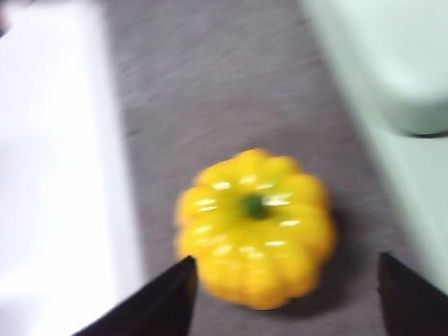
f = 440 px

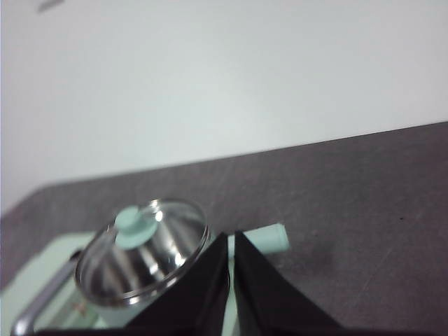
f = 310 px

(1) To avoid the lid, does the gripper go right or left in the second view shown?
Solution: right
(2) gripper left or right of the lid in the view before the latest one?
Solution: left
